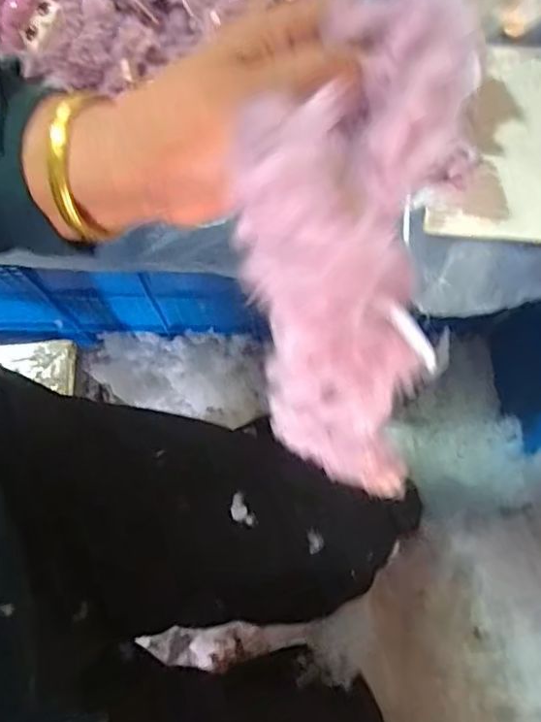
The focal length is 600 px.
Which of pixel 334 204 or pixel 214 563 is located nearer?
pixel 334 204

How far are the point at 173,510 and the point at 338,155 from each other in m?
0.307

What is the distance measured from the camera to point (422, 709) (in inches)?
24.00

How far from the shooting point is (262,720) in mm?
464

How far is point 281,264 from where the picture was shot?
0.217m

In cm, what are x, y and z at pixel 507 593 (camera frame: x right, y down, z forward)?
(21.9, 21.4, 58.4)

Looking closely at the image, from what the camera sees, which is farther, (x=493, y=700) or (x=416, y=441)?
(x=416, y=441)

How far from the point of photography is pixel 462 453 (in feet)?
2.771

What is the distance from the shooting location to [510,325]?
86.4cm

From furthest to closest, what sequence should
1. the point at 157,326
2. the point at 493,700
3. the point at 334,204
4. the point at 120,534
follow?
1. the point at 157,326
2. the point at 493,700
3. the point at 120,534
4. the point at 334,204

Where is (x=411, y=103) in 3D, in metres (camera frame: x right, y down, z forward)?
(0.048, -0.088, 0.201)

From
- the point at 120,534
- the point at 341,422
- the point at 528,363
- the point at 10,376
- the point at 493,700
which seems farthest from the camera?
the point at 528,363

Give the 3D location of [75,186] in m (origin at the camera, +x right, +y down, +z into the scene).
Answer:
(-0.079, -0.071, 0.239)

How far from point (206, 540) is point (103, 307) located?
1.642ft

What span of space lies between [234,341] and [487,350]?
1.251 ft

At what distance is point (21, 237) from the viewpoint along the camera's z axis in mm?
290

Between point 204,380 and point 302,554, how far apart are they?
1.712ft

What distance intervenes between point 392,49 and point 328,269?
0.078m

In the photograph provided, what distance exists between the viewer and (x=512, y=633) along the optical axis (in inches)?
22.88

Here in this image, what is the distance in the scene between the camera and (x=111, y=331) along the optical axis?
938 millimetres

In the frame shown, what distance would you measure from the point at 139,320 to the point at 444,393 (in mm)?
469

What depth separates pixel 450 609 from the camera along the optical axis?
609 millimetres

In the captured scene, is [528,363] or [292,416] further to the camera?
[528,363]
